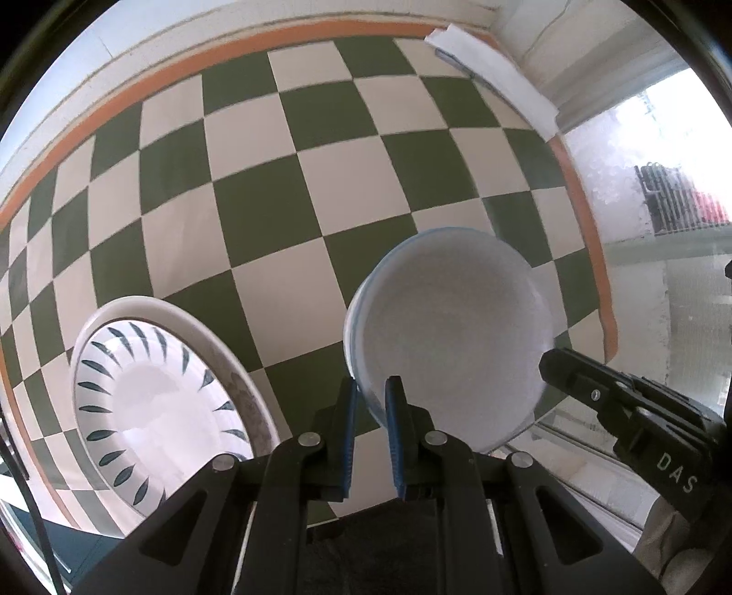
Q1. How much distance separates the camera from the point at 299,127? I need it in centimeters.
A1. 21.7 cm.

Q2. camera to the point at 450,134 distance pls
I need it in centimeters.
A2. About 24.5 cm from the camera.

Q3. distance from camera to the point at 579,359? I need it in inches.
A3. The depth is 4.6 in.

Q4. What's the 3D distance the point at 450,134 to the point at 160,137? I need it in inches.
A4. That's roughly 12.0 in.

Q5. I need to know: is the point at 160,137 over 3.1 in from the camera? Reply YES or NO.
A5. YES

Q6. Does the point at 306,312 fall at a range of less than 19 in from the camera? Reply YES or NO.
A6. YES

